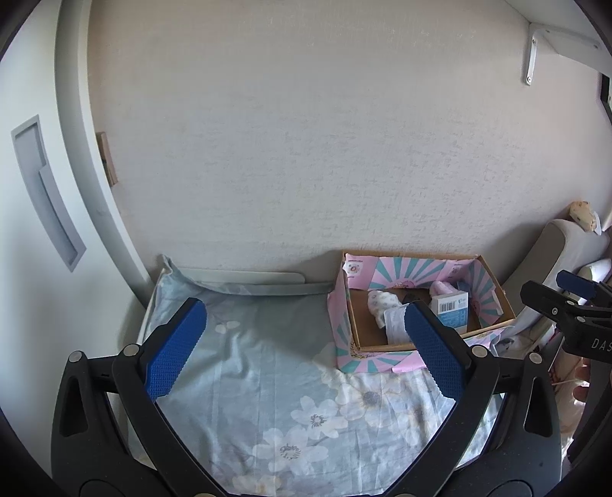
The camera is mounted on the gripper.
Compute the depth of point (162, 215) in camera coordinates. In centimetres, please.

29.7 centimetres

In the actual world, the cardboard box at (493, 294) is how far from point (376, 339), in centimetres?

24.3 centimetres

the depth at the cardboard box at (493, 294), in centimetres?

32.9 centimetres

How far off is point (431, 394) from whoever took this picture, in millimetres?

297 millimetres

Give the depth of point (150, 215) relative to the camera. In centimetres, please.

29.3 centimetres

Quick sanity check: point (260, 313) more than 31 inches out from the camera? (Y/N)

N

